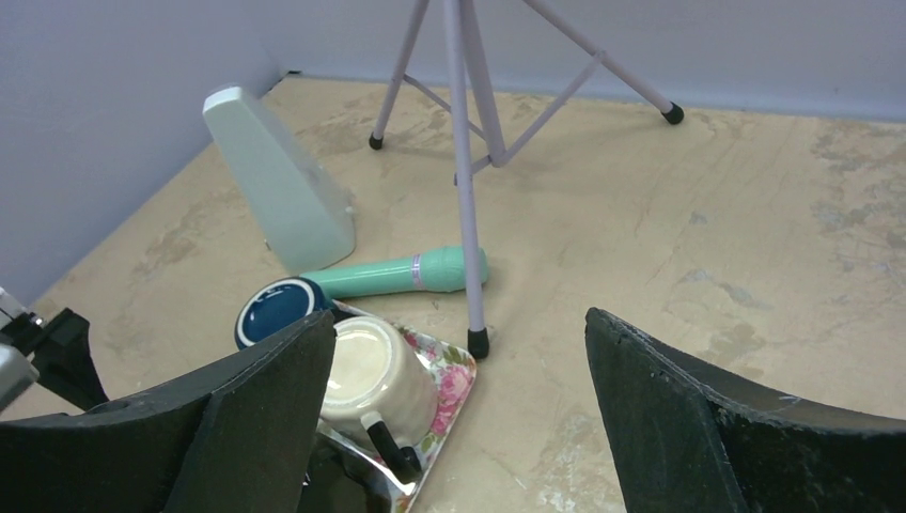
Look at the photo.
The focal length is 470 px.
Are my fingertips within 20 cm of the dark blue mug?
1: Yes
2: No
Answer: 2
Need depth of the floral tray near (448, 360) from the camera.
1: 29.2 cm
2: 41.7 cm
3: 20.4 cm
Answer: 2
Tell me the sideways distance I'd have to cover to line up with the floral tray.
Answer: Left 1.0 cm
